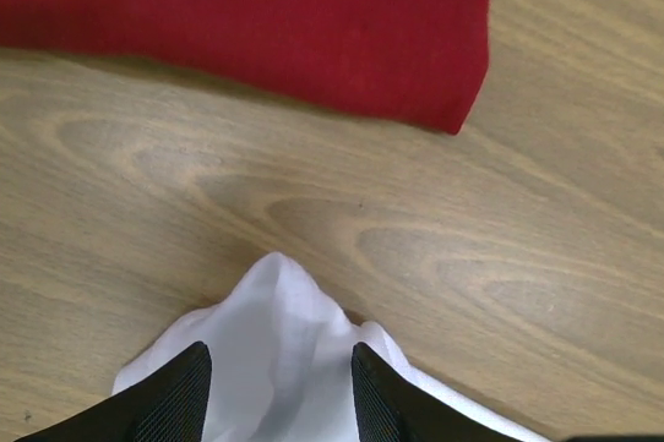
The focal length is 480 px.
**Given the fingertips' 5.4 inches straight-line range, does the red t-shirt near 271,43 lie out of range?
Options: No | Yes**
No

**Judging by the image, which way, down or up, should the red t-shirt near 271,43 go to reach the white t-shirt near 271,337?
Options: up | down**
down

